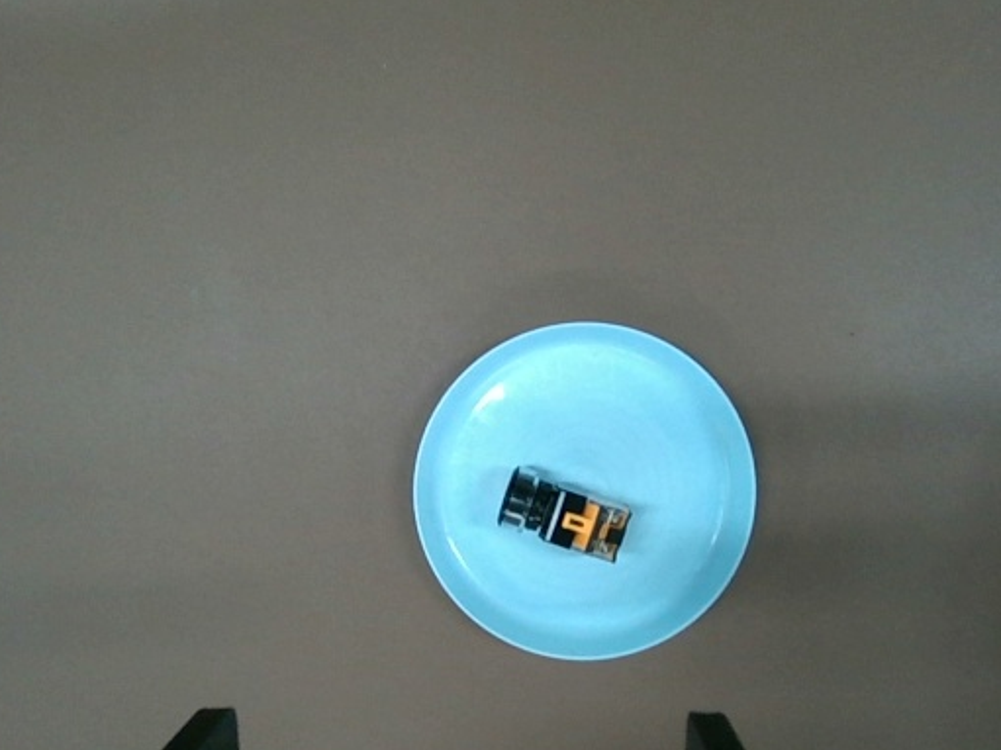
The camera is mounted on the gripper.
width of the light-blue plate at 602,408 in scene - 0.185 m
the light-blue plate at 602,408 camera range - 0.421 m
